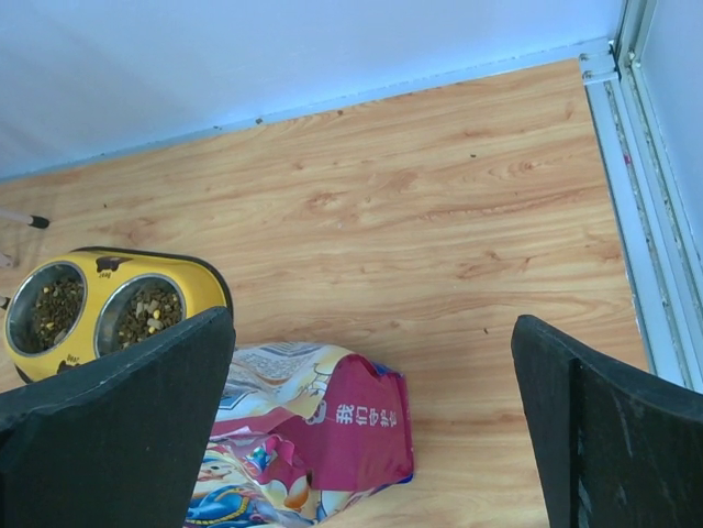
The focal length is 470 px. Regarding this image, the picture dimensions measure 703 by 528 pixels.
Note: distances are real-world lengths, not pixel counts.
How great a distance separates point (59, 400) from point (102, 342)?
635 millimetres

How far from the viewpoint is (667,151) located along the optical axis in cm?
54.7

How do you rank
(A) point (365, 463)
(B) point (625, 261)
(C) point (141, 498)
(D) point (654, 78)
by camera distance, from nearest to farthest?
(C) point (141, 498) < (A) point (365, 463) < (B) point (625, 261) < (D) point (654, 78)

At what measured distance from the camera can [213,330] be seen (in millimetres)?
136

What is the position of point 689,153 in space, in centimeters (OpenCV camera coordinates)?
(37.7, -12.3, 49.2)

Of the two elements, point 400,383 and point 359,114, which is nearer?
point 400,383

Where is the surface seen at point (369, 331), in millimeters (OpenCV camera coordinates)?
(23, 81, 565)

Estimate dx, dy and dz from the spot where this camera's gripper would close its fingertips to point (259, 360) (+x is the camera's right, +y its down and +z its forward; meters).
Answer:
(-0.087, 0.069, 0.281)

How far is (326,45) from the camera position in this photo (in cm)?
62.9

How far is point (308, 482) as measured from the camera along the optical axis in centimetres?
35.1

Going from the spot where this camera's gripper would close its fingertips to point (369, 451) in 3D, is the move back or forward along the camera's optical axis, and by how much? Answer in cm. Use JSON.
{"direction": "forward", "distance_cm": 27.0}

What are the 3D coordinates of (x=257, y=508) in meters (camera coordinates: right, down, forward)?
(-0.077, 0.202, 0.396)

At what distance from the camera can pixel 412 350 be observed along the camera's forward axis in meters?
0.540

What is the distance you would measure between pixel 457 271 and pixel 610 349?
0.604ft

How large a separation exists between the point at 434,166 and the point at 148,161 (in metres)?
0.480

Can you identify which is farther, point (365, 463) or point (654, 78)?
point (654, 78)

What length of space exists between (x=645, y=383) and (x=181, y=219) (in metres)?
0.722

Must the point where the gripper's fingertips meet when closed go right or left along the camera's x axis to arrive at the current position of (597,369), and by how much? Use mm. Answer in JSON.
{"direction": "right", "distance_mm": 42}

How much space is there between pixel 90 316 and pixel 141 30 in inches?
14.90

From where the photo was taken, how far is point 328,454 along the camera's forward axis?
0.372 meters

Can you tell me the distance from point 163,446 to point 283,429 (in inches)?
7.52

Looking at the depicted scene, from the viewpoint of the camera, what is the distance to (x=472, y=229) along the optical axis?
0.564m

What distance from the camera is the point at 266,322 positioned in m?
0.618

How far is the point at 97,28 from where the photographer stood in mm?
615

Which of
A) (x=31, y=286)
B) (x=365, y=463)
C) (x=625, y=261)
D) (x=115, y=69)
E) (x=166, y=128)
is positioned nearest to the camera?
(x=365, y=463)

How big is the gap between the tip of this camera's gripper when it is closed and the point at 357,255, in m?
0.458

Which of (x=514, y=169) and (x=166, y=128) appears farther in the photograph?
(x=166, y=128)
